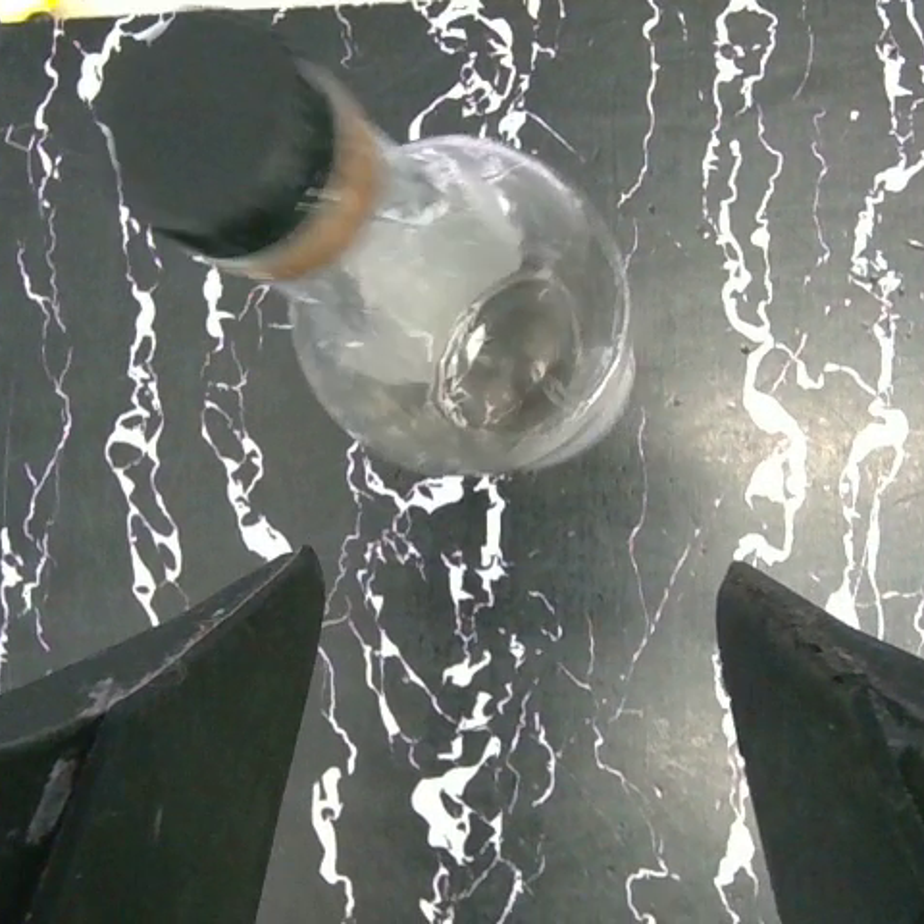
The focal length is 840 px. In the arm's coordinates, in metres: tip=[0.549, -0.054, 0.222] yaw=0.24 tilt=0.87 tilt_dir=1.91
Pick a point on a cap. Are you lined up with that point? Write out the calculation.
Cap: at (214, 114)
Spot straight below the gripper: (577, 505)
Offset right in the picture ≈ -0.028 m
Offset up in the picture ≈ 0.060 m
Picture right, in the arm's axes = (cos(yaw), sin(yaw)) = (cos(0.24), sin(0.24)) = (0.971, 0.238)
Picture up, in the arm's axes = (-sin(yaw), cos(yaw)) = (-0.238, 0.971)
Move = offset right · picture right + offset up · picture up = -0.028 · (0.971, 0.238) + 0.060 · (-0.238, 0.971) = (-0.041, 0.052) m
Goal = tip + move = (0.549, -0.054) + (-0.041, 0.052) = (0.508, -0.002) m
Length of the move = √((-0.041)² + 0.052²) = 0.066 m
Lined up (within 0.02 m)? 0.066 ≥ 0.02, so no
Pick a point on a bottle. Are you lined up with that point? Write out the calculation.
Bottle: at (316, 187)
Spot straight below the gripper: (577, 505)
Offset right in the picture ≈ -0.017 m
Offset up in the picture ≈ 0.053 m
Picture right, in the arm's axes = (cos(yaw), sin(yaw)) = (cos(0.24), sin(0.24)) = (0.971, 0.238)
Picture up, in the arm's axes = (-sin(yaw), cos(yaw)) = (-0.238, 0.971)
Move = offset right · picture right + offset up · picture up = -0.017 · (0.971, 0.238) + 0.053 · (-0.238, 0.971) = (-0.029, 0.047) m
Goal = tip + move = (0.549, -0.054) + (-0.029, 0.047) = (0.520, -0.007) m
Length of the move = √((-0.029)² + 0.047²) = 0.055 m
Lined up (within 0.02 m)? 0.055 ≥ 0.02, so no
